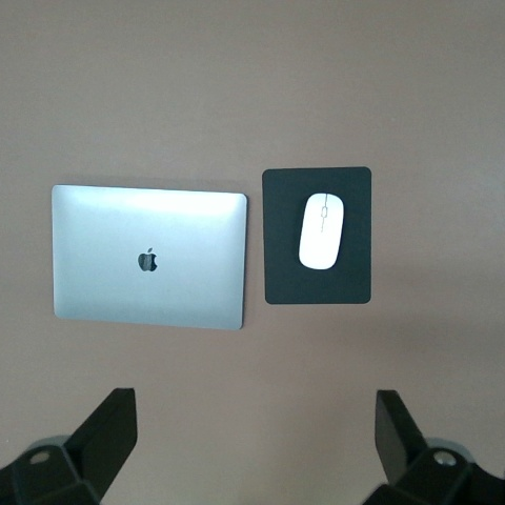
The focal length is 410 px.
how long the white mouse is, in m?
0.112m

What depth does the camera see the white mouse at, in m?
0.597m

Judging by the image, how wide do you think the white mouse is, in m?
0.056m

